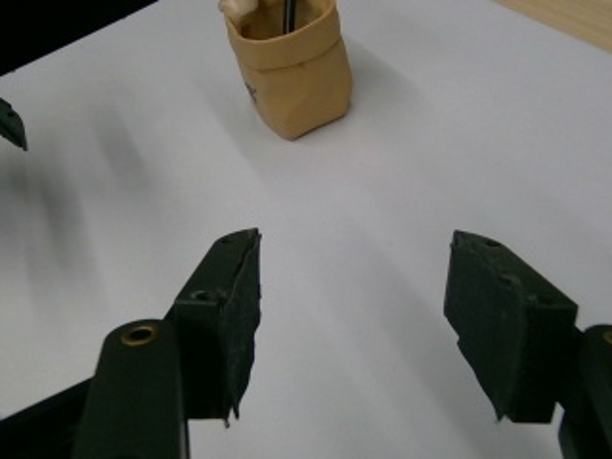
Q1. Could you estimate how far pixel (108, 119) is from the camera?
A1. 14.1in

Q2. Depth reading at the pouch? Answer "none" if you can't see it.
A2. 9.6in

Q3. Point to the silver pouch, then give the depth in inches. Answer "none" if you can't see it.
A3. none

